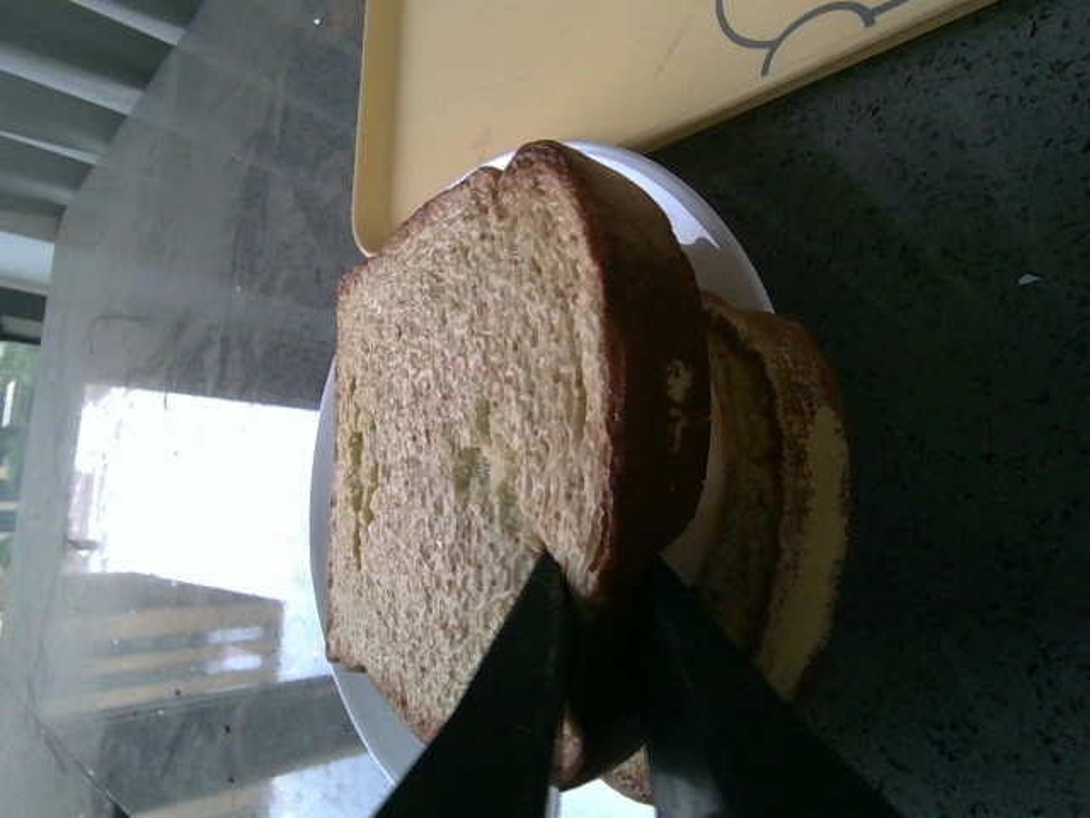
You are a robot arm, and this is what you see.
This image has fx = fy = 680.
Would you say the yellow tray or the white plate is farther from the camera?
The yellow tray
